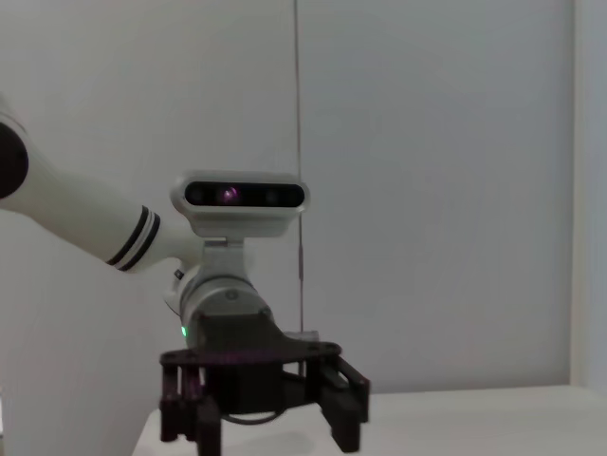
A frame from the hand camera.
Straight-line distance, the surface at (x=275, y=34) to the surface at (x=31, y=91): 29.1 centimeters.
Straight-line distance, the surface at (x=553, y=366) to the surface at (x=404, y=30): 49.0 centimeters.
Straight-line distance, the surface at (x=415, y=433) to the surface at (x=11, y=436): 47.3 centimeters.
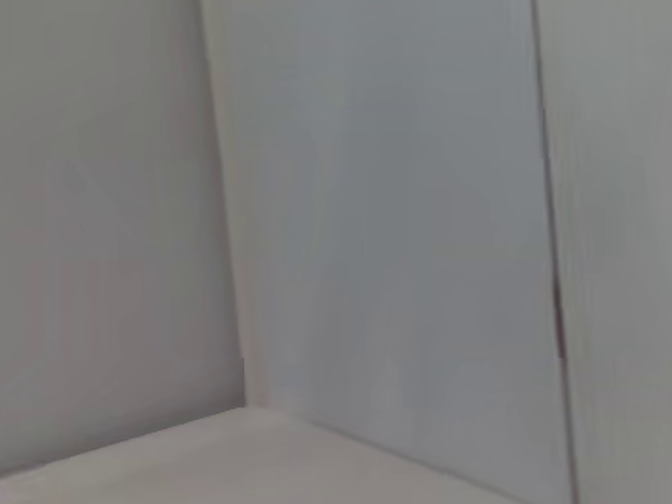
Straight-line distance, the surface at (x=338, y=224) to the surface at (x=469, y=39): 19.6 centimeters.
Straight-line distance, the surface at (x=483, y=198) to the surface at (x=91, y=341): 38.5 centimeters.
Straight-line distance, the surface at (x=523, y=322) to the surface at (x=633, y=150): 13.5 centimeters.
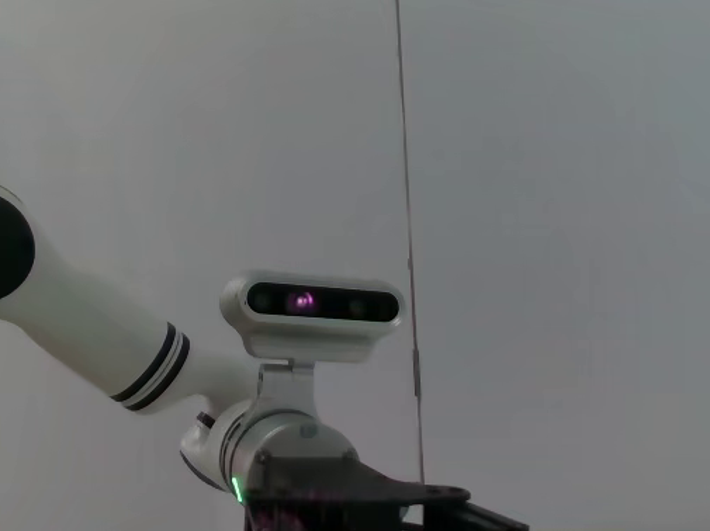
Straight-line distance, the surface at (x=546, y=194) to the surface at (x=582, y=236): 4.9 centimeters.
Straight-line distance, the surface at (x=3, y=33) to the surface at (x=151, y=103): 13.1 centimeters.
Straight-line distance, the surface at (x=671, y=308) to the surface at (x=683, y=513): 18.2 centimeters.
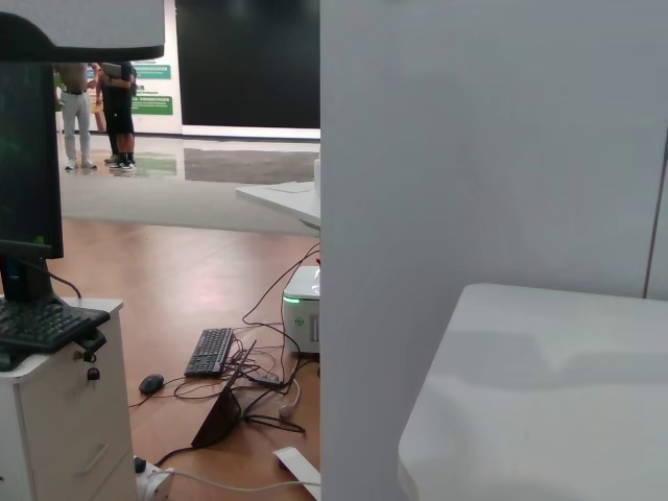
Straight-line distance, the surface at (x=387, y=381) to the surface at (x=87, y=332): 46.0 centimeters.
Straight-line distance, the surface at (x=100, y=198) to the surface at (x=267, y=386): 265.0 centimeters.
Straight-line distance, the surface at (x=523, y=136) to the surface at (x=93, y=244): 313.1 centimeters.
